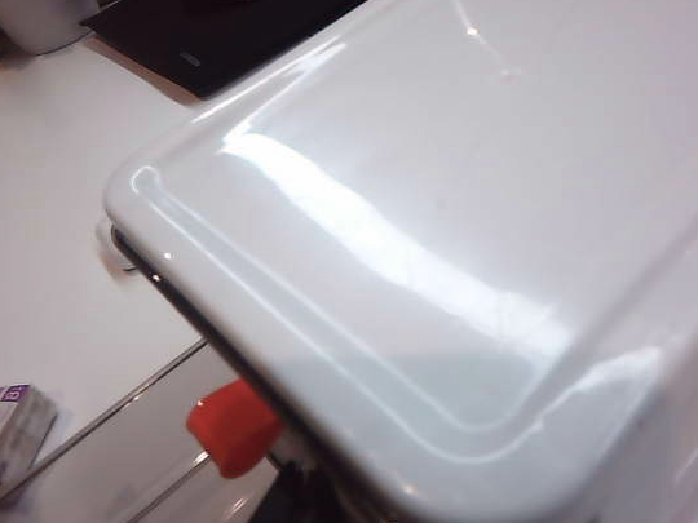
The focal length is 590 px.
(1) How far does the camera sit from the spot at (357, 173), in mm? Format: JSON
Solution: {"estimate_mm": 124}
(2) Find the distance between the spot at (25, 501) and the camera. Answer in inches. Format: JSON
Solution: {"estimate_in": 11.5}
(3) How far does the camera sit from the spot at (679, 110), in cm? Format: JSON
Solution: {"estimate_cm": 10.9}
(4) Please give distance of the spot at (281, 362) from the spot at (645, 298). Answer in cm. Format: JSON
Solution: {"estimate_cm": 5.5}
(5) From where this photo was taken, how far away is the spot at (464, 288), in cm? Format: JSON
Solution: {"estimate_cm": 9.3}
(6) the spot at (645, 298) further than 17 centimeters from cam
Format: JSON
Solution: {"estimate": false}
